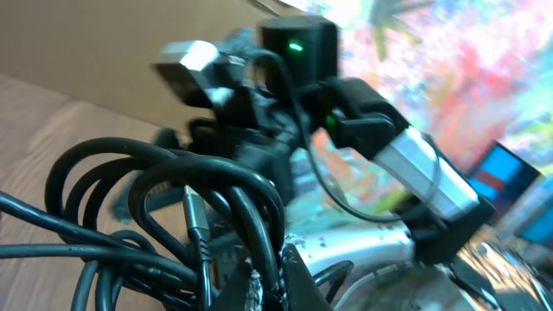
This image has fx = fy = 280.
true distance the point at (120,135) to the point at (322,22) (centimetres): 65.0
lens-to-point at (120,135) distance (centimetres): 71.6
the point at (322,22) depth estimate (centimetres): 24.3
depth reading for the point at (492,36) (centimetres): 99.3
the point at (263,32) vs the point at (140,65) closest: point at (263,32)
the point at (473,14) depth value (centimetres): 91.8
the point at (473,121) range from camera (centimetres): 123.5
